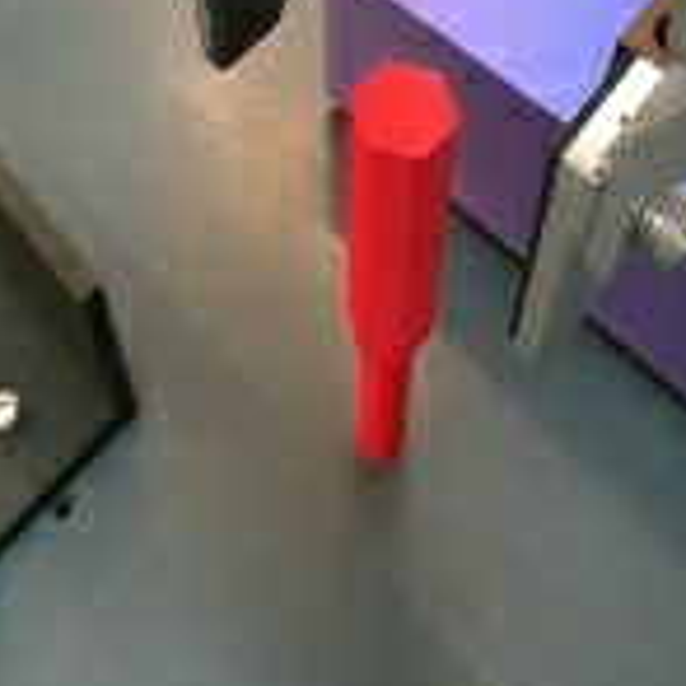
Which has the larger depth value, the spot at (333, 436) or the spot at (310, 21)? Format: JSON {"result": "spot at (310, 21)"}
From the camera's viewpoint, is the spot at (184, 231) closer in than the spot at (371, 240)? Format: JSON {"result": false}
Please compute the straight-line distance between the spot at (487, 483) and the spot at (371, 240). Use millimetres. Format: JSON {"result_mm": 87}
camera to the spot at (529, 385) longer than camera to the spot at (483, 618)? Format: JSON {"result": true}
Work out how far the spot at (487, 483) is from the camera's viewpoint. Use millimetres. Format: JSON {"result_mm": 218}
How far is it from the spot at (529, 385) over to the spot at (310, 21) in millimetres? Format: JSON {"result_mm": 159}
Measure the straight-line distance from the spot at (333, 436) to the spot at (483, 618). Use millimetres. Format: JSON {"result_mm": 59}
